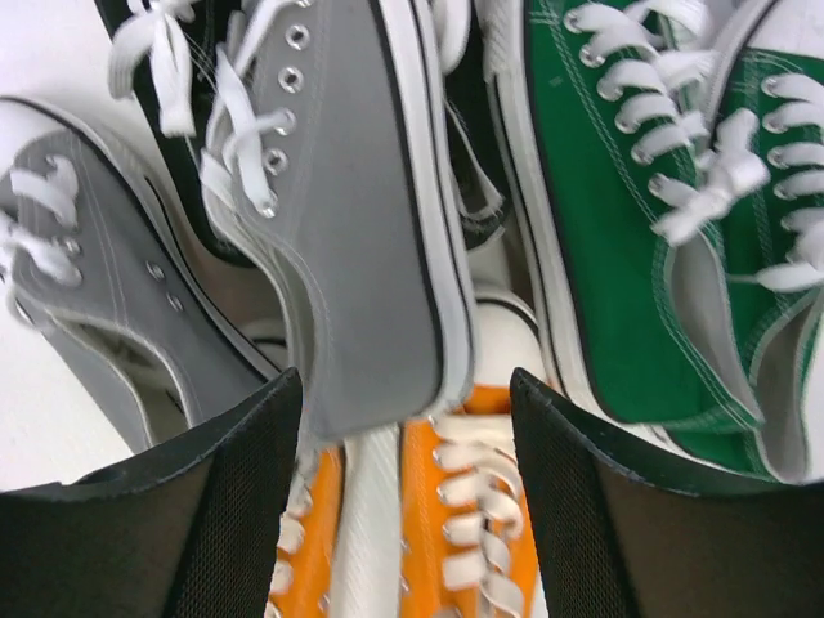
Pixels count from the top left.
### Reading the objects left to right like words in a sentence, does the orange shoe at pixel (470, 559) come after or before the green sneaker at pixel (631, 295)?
before

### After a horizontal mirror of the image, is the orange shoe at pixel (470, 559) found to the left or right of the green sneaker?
right

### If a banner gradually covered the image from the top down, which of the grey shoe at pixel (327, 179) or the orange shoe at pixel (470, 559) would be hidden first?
the grey shoe

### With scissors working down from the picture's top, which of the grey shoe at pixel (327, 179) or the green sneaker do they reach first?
the grey shoe

